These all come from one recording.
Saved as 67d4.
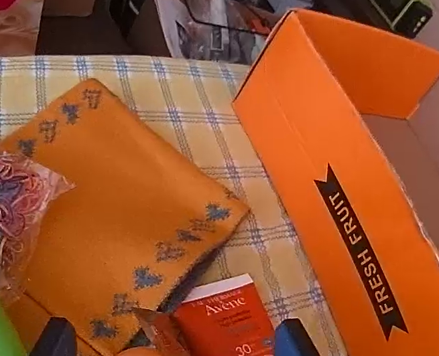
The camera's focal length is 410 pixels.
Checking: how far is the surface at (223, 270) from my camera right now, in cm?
about 22.6 cm

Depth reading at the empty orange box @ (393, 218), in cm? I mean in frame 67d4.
about 19.0 cm

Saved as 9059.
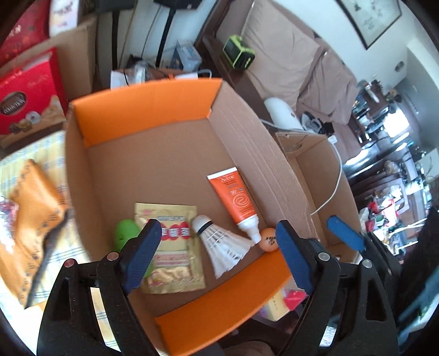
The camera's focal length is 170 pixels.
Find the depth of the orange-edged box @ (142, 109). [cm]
about 22.0 cm

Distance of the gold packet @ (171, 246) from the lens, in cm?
about 20.5 cm

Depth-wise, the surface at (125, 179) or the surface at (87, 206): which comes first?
the surface at (87, 206)

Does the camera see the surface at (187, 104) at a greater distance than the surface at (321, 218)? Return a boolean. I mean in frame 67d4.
true

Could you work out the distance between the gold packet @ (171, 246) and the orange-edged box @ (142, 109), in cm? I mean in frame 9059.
about 19.9 cm

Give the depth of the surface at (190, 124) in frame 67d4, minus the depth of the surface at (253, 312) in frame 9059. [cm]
15.7 cm

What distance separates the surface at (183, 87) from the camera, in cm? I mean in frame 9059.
about 22.5 cm

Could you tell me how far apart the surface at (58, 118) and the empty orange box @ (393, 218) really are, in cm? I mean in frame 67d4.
about 18.4 cm

